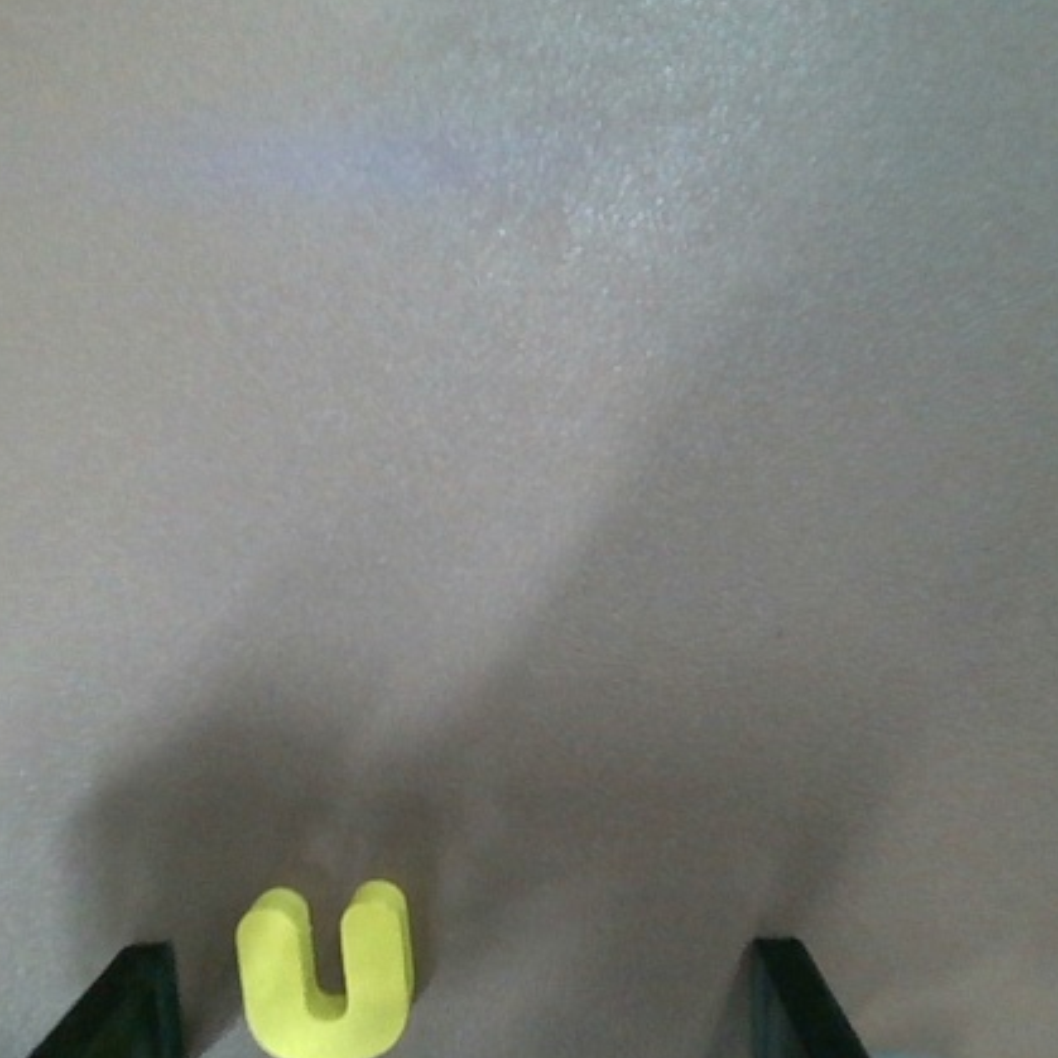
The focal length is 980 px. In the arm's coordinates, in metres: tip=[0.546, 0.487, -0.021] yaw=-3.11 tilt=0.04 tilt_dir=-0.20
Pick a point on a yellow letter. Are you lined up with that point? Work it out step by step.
Yellow letter: pixel (324, 1031)
Going straight down, the gripper lands at: (466, 955)
Offset right in the image ≈ -0.017 m
Offset up in the image ≈ 0.002 m
Image right, in the arm's axes = (cos(yaw), sin(yaw)) = (cos(-3.11), sin(-3.11)) = (-1.000, -0.032)
Image up, in the arm's axes = (-sin(yaw), cos(yaw)) = (0.032, -1.000)
Move = offset right × image right + offset up × image up = -0.017 × (-1.000, -0.032) + 0.002 × (0.032, -1.000) = (0.017, -0.001) m
New position = tip + move = (0.546, 0.487) + (0.017, -0.001) = (0.563, 0.486) m
Distance to move = √(0.017² + (-0.001)²) = 0.017 m
Lined up (within 0.02 m)? 0.017 < 0.02, so yes
